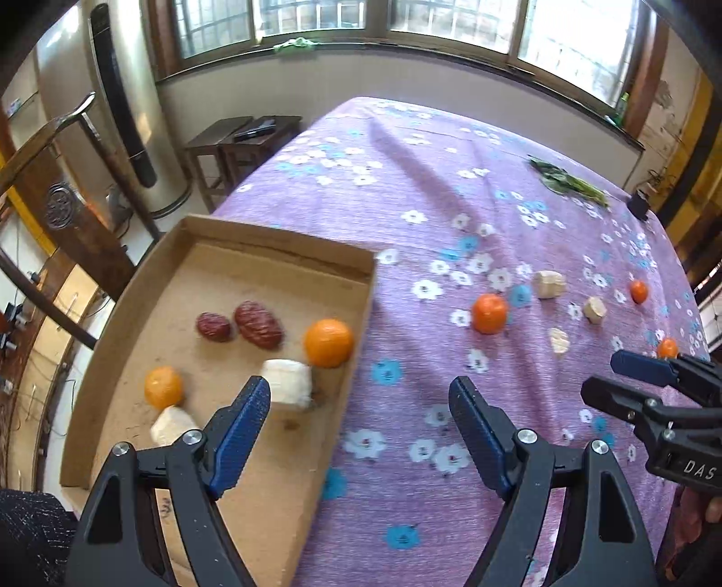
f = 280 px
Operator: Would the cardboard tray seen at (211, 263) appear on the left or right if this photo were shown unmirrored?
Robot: Left.
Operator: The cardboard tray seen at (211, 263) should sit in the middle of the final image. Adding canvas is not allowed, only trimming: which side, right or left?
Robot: Right.
